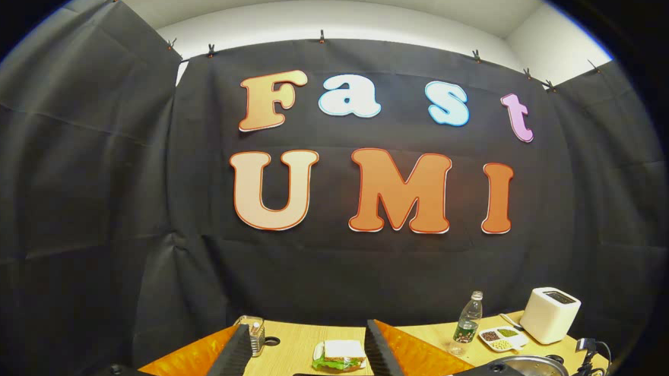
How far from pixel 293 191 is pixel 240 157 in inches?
8.61

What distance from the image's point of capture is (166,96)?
2.313ft

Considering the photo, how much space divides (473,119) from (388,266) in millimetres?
674

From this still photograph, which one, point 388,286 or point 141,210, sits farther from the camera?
point 388,286

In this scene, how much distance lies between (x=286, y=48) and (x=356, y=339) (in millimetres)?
1188

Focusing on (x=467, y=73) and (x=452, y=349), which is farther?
(x=467, y=73)

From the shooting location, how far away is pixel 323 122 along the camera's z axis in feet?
2.541

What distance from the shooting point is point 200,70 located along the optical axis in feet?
2.510

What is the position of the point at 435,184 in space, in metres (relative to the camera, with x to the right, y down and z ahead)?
(0.330, -0.019, 0.742)

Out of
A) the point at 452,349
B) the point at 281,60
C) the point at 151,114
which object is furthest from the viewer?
the point at 281,60

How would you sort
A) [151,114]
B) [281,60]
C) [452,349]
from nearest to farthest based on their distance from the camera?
[452,349] < [151,114] < [281,60]

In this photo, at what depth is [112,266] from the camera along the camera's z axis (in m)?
0.421

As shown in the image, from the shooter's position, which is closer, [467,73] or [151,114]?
[151,114]

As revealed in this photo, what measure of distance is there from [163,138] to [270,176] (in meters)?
0.437

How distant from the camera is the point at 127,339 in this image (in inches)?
14.66

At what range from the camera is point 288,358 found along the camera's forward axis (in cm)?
48.5

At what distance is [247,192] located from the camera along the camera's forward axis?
743mm

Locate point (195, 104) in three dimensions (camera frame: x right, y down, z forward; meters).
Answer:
(-0.495, -0.374, 0.750)

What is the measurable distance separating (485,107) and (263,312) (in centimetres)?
120.4

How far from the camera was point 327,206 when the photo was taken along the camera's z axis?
75.3cm

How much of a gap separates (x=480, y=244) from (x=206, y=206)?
0.948m

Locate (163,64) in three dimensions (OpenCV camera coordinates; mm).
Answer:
(-628, -584, 654)

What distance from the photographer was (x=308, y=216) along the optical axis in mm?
748
